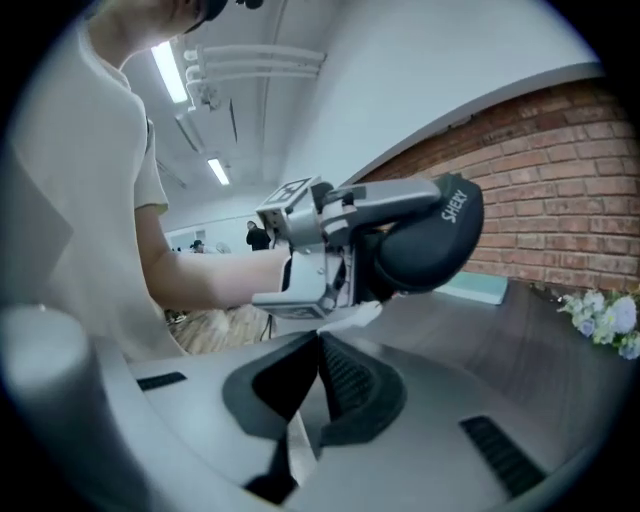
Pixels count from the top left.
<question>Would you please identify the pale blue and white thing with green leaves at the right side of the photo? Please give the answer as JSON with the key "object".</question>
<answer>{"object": "a bunch of flowers"}</answer>
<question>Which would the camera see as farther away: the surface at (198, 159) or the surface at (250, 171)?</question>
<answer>surface at (250, 171)</answer>
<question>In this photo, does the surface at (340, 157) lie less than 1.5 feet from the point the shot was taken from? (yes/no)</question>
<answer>no</answer>
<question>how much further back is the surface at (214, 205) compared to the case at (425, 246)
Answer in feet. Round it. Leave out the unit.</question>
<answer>13</answer>
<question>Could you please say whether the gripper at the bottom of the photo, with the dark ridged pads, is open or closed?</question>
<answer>Closed, or nearly so, at the tips.</answer>
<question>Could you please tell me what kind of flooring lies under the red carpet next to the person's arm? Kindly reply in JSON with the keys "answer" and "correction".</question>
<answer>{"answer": "The visible floor looks like wood planks", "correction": "There is no red carpet to be seen by the person's arm"}</answer>
